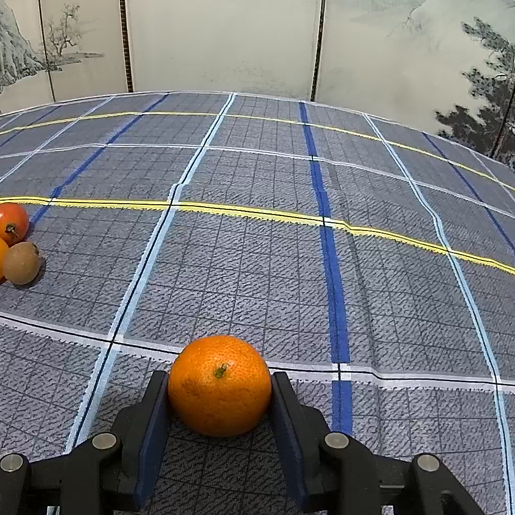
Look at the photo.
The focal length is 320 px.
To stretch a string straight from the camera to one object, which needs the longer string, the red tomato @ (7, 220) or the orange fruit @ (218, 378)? the red tomato
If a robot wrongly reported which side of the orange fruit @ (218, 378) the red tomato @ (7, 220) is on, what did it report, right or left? right
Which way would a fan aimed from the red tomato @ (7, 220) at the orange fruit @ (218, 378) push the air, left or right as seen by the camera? right
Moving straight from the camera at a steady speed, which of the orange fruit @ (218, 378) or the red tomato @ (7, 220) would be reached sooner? the orange fruit
